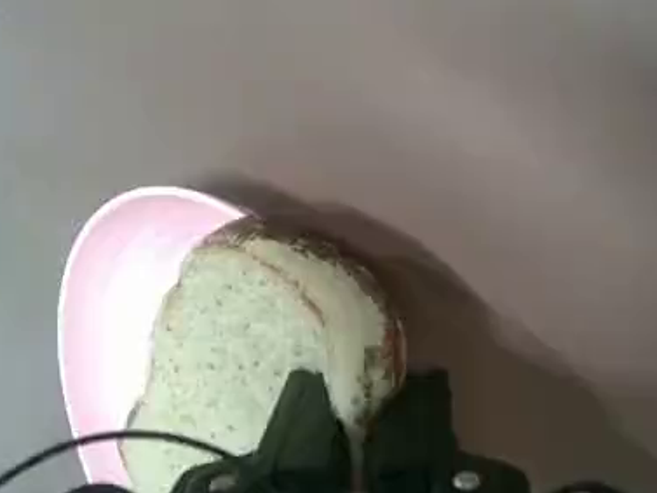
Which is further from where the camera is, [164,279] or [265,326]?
[164,279]

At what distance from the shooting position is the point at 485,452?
202mm

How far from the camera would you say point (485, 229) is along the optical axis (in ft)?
0.599

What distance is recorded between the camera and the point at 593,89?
15.3cm

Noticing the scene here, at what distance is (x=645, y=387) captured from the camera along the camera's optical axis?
0.162m

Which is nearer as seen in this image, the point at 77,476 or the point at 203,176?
the point at 203,176

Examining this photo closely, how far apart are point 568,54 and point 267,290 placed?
3.67 inches

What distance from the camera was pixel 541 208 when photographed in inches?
6.69

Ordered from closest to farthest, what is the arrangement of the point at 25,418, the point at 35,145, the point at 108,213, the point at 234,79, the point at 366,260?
1. the point at 366,260
2. the point at 234,79
3. the point at 108,213
4. the point at 35,145
5. the point at 25,418

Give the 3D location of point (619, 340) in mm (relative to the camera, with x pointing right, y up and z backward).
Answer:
(73, -24, -164)

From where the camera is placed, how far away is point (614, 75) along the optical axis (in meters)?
0.148

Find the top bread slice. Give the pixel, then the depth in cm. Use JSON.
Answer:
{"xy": [258, 323], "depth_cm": 17.4}

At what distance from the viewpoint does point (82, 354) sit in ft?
1.001

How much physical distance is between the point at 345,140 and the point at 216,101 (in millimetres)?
62

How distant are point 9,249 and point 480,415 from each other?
294 mm

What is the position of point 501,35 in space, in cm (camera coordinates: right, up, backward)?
(4.4, 5.4, -16.5)

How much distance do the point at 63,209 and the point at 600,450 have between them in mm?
268

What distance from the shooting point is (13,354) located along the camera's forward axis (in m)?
0.421
